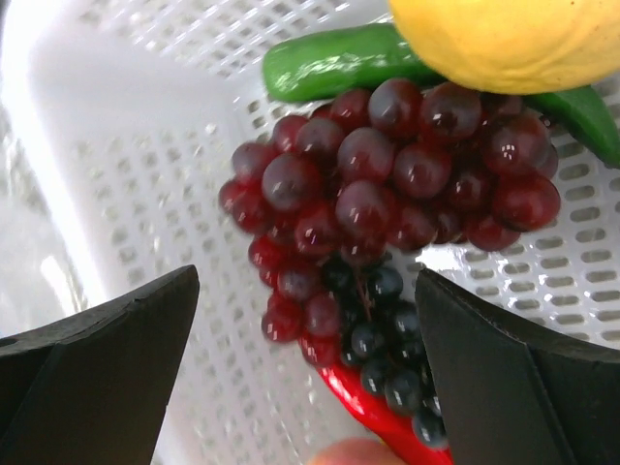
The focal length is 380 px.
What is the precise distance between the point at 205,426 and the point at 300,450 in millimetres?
70

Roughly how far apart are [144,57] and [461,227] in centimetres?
15.9

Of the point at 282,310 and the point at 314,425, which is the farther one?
the point at 314,425

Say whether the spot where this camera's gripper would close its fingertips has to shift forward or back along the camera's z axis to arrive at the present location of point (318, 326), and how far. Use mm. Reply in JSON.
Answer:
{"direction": "forward", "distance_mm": 32}

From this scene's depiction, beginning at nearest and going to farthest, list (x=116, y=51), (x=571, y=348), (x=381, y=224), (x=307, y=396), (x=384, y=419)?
(x=571, y=348), (x=381, y=224), (x=116, y=51), (x=384, y=419), (x=307, y=396)

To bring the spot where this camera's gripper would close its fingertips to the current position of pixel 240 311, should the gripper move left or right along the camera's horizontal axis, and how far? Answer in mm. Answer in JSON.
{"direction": "left", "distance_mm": 38}

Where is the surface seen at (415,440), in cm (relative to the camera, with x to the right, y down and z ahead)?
(4.9, 10.6, 19.0)

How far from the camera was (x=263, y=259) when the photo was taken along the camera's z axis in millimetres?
186

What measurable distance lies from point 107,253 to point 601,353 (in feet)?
0.594

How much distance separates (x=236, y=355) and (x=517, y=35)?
0.190 metres

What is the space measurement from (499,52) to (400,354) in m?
0.136

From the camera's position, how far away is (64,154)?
166mm

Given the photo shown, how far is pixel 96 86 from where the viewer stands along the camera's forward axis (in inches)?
6.73

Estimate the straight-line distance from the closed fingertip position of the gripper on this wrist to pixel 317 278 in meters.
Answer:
0.038

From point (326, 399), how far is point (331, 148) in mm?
175

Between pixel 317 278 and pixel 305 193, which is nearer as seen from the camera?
pixel 305 193

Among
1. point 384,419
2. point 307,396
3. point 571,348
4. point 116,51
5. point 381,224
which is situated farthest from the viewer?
point 307,396

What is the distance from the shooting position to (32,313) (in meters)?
0.460

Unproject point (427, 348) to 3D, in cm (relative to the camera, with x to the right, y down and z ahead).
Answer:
(3.9, 4.1, 13.3)

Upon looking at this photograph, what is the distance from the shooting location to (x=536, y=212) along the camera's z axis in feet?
0.435

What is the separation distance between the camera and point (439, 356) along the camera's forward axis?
0.120 metres

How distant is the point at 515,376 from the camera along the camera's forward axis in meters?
0.073

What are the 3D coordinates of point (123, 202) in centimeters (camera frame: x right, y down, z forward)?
(-9.2, -1.3, 18.0)

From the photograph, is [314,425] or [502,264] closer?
[502,264]

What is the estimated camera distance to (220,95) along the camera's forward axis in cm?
21.8

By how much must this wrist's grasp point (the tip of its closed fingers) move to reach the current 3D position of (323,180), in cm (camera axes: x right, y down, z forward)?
(0.8, -3.9, 0.9)

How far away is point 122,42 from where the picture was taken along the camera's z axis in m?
0.162
